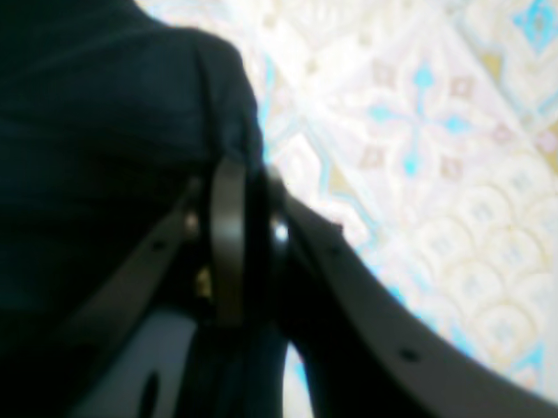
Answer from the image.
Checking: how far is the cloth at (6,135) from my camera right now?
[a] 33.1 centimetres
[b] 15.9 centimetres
[b]
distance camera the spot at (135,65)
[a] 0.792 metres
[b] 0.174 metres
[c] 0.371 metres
[b]
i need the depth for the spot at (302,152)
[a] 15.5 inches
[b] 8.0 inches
[b]
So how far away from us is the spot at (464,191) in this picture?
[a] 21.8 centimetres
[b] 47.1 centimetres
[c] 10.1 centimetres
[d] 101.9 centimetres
[a]
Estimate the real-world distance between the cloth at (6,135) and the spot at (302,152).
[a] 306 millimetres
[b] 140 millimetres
[b]
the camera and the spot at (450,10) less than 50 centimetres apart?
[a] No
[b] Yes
[b]
